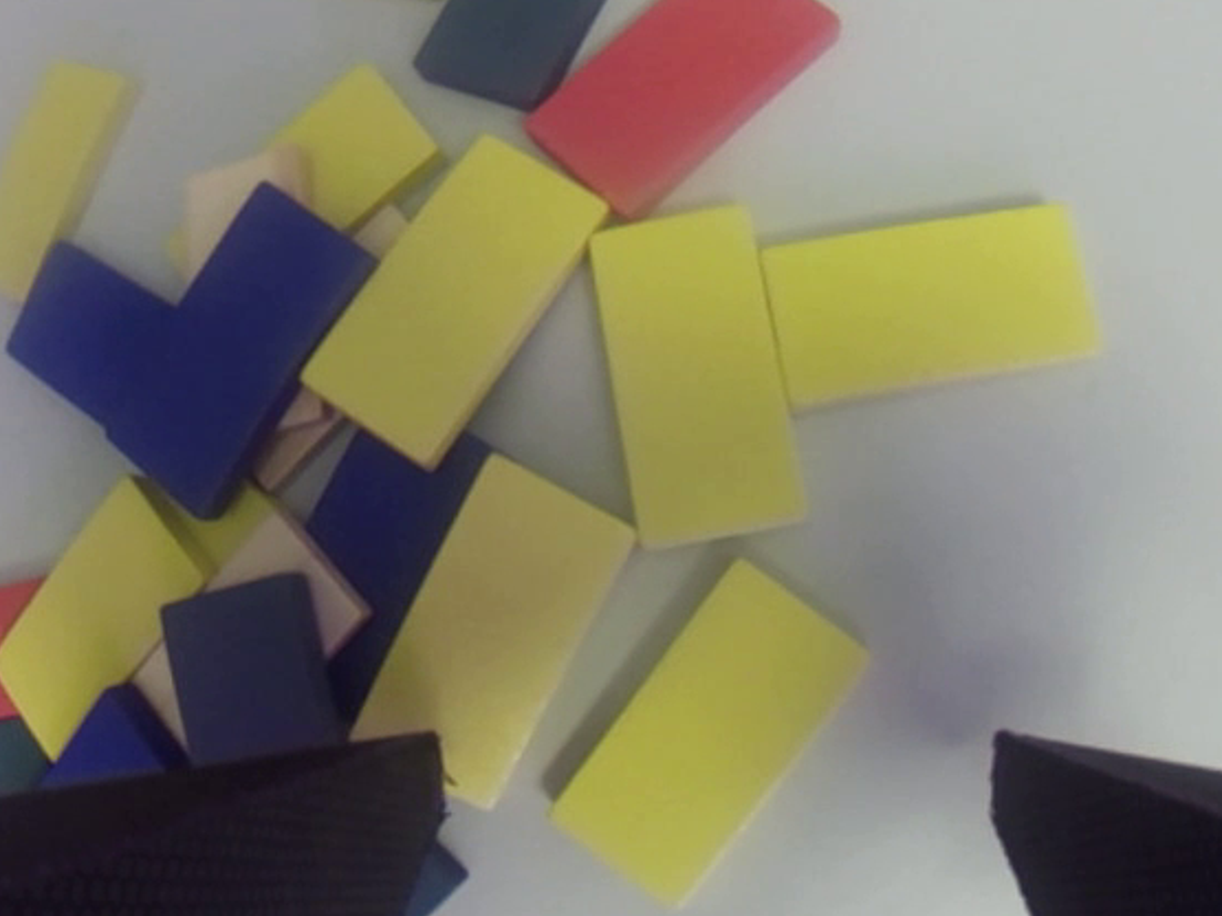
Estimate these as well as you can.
Input: Do you know how wide the yellow brick at (x=754, y=677) is (centimeters)? Digits only.
Output: 2.0
Input: how big is the yellow brick at (x=754, y=677) lengthwise
(Unit: centimeters) Digits only.
Output: 4.2
Input: Distance of the yellow brick at (x=754, y=677) from the lens (centimeters)? Digits only.
Output: 12.4
